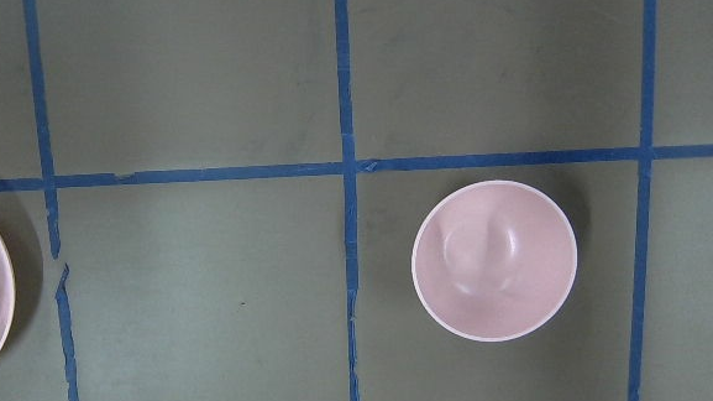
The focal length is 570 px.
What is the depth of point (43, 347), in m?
0.484
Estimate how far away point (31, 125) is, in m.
0.455
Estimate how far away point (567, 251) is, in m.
0.429
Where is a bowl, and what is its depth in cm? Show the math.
Location: (494, 256)
Edge pixels: (412, 261), (576, 261)
Apparent size = 576 − 412 = 164 px
Actual size ≈ 12.1 cm
Depth = focal length × actual size / apparent size = 570 × 12.1 / 164 = 42.1 cm
